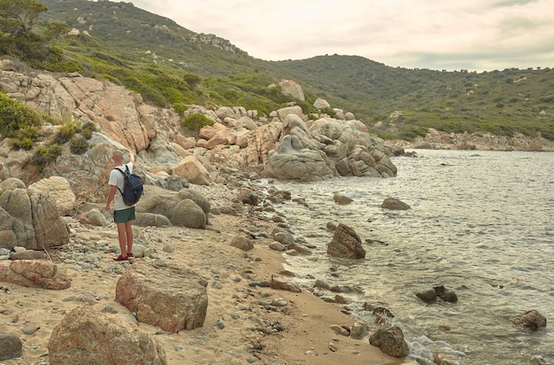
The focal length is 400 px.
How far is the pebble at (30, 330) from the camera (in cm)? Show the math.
Opposite edges: (22, 330), (40, 328)
True span ~ 25.5 cm
Apparent span = sqrt((40 - 22)**2 + (330 - 328)**2) = 18 px
Depth = focal length * true span / apparent span = 400 * 25.5 / 18 = 566.7 cm
